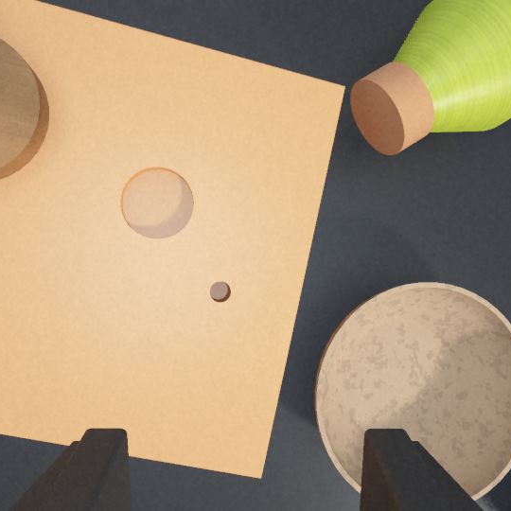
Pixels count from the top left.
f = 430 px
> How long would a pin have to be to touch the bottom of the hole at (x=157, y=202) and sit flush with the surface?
0.4 cm.
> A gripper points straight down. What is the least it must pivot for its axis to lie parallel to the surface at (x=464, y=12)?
47°.
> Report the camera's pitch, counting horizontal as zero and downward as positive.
82°.
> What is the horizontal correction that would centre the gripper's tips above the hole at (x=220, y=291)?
2.6 cm.
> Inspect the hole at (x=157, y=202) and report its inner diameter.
2.4 cm.
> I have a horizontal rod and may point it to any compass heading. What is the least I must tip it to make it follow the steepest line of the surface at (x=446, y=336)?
36°.
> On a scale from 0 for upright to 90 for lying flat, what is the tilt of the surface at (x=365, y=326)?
52°.
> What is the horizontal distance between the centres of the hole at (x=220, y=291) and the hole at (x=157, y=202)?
3.6 cm.
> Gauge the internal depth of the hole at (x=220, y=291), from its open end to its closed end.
1.3 cm.
